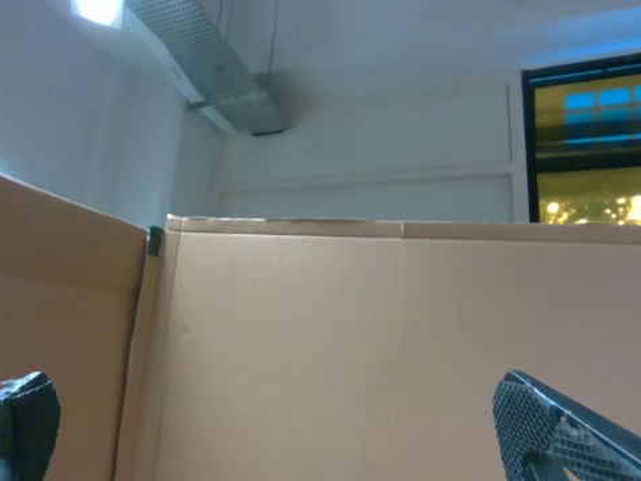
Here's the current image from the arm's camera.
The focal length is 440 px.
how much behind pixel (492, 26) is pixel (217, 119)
About 39 cm.
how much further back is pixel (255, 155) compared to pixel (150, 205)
About 41 cm.
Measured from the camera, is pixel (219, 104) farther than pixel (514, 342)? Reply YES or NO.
YES.
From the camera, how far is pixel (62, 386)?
About 68 cm.
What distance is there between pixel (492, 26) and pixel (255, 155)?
About 158 cm.
